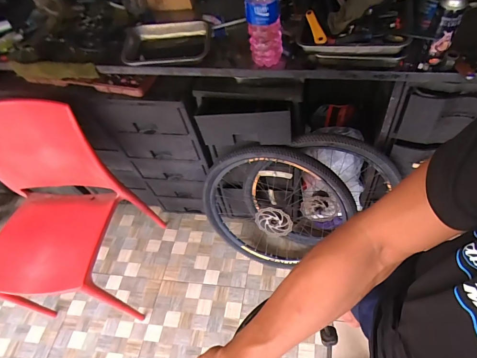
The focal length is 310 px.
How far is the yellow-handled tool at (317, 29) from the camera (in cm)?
82.5
